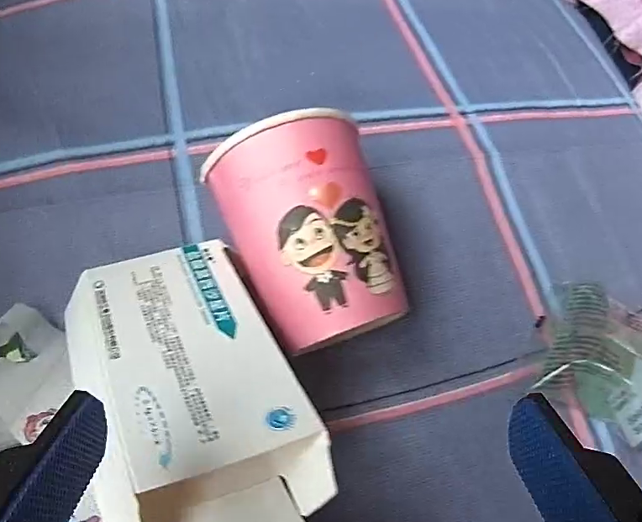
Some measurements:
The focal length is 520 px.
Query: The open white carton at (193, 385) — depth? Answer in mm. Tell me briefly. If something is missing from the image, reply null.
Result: 160 mm from the camera.
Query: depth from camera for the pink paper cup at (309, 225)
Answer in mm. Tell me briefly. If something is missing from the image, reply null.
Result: The camera is 190 mm from the pink paper cup at (309, 225).
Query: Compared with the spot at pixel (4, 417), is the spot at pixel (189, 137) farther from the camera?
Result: Yep.
